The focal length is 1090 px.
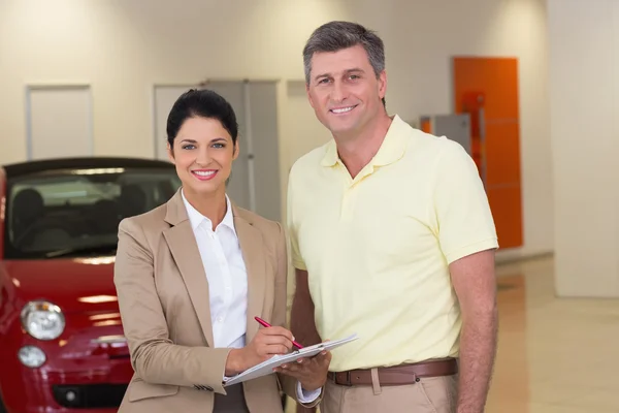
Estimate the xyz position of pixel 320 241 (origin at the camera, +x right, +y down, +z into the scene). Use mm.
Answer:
(27, 88, 2771)

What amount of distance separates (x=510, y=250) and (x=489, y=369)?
13.0 metres

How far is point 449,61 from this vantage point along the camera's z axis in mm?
14586

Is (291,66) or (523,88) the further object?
(523,88)

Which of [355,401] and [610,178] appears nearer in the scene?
[355,401]

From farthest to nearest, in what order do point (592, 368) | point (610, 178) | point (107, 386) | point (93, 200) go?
point (610, 178) → point (592, 368) → point (93, 200) → point (107, 386)

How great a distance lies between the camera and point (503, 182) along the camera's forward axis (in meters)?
15.3

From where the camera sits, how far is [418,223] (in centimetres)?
266

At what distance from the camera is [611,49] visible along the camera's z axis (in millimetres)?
11547

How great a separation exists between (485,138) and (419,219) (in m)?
12.5

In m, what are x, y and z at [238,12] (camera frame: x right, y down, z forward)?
(-0.78, -2.13, 12.04)

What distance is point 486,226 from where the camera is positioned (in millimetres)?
2615

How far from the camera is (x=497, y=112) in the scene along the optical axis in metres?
15.2

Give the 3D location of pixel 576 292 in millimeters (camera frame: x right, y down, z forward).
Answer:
(2910, 940, 11922)

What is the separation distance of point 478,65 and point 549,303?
451 centimetres

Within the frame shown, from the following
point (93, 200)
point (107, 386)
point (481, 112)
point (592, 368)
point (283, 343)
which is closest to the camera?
point (283, 343)

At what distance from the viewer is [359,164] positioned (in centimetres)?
278

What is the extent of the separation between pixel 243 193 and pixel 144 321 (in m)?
9.66

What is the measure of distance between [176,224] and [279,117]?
9.93 m

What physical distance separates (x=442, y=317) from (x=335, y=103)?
59cm

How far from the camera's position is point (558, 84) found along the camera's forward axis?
39.2 feet

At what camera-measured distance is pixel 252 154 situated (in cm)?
1224

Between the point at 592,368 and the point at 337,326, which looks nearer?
the point at 337,326
